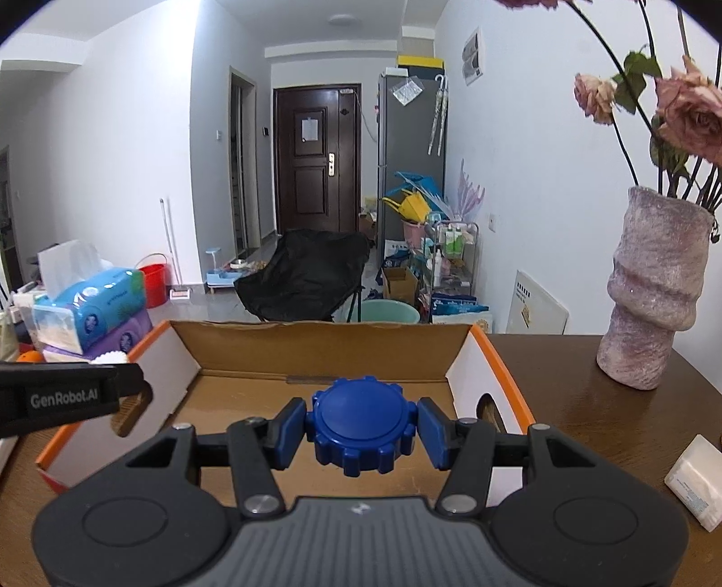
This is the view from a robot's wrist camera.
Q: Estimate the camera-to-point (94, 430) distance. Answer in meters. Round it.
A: 0.2
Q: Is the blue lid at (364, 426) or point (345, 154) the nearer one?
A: blue lid at (364, 426)
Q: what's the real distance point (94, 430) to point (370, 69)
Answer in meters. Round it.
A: 4.7
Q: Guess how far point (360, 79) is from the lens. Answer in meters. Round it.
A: 3.5
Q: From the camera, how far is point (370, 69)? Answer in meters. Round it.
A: 3.4
